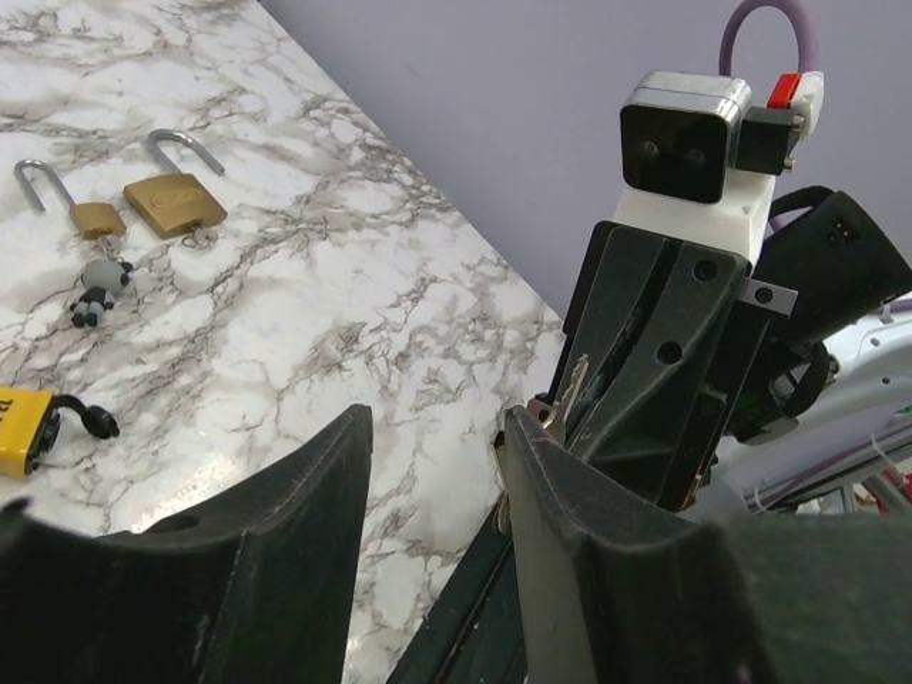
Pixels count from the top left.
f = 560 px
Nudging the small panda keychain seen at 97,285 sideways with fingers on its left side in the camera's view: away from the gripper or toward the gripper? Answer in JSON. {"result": "toward the gripper"}
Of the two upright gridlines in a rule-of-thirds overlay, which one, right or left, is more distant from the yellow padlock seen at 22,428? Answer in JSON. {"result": "right"}
